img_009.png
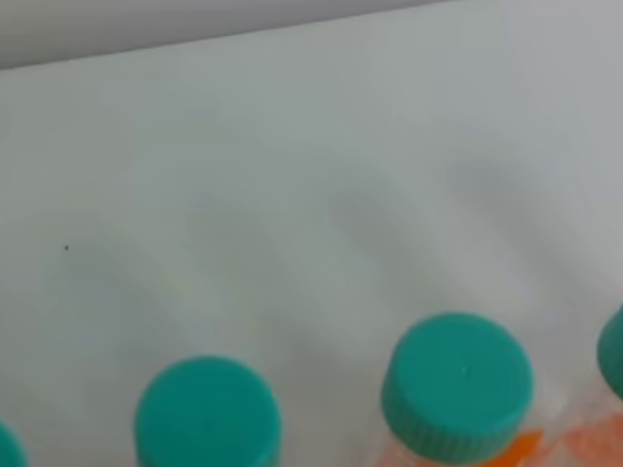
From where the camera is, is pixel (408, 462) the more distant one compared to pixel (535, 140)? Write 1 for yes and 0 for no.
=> 0
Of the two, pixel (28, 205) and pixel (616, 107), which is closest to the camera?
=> Pixel (28, 205).
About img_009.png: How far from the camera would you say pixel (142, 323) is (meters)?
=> Approximately 0.289 m.
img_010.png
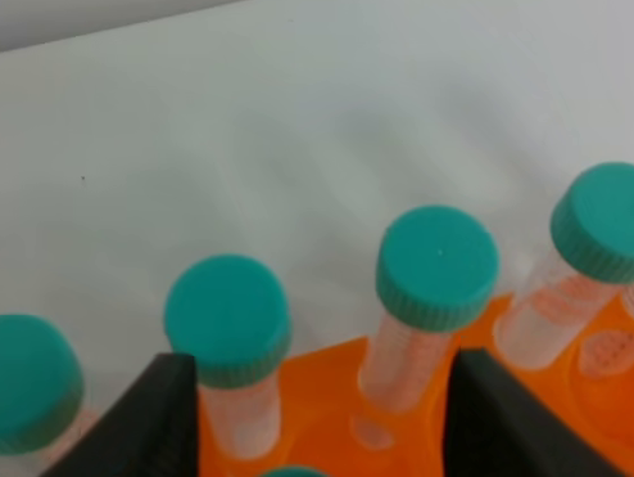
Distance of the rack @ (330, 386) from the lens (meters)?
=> Approximately 0.177 m.
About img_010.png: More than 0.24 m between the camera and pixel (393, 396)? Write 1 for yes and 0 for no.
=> 0
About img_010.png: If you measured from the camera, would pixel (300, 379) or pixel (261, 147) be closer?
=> Pixel (300, 379).
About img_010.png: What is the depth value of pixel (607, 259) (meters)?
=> Approximately 0.132 m.
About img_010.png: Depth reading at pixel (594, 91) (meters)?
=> Approximately 0.303 m.
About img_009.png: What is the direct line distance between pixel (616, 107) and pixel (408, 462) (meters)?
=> Approximately 0.225 m.
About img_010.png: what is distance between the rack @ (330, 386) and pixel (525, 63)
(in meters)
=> Approximately 0.185 m.
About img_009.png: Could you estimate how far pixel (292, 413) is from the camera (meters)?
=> Approximately 0.279 m.
